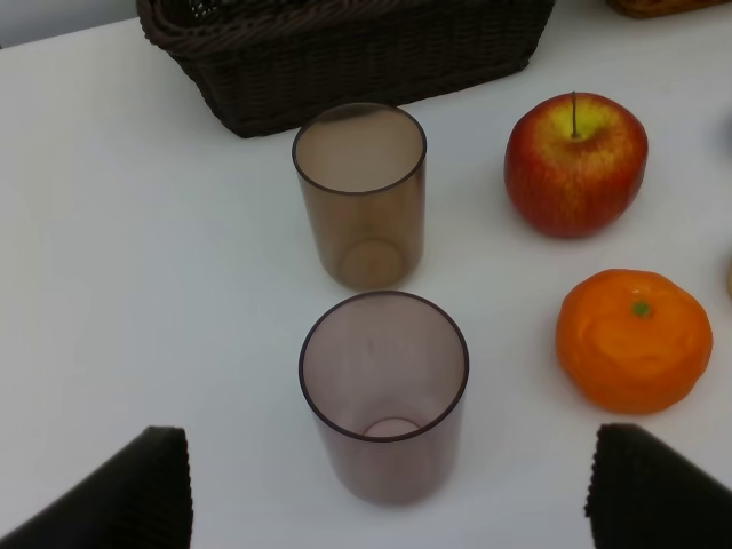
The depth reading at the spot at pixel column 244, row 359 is 40.8 cm.
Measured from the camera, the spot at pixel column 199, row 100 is 54.2 cm away.
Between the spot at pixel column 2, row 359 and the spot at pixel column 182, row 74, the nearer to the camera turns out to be the spot at pixel column 2, row 359.
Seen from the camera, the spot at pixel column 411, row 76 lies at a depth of 51.8 cm.
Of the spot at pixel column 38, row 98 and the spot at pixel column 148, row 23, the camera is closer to the spot at pixel column 148, row 23.
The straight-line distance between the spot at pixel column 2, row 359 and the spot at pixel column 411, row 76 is 33.2 cm.
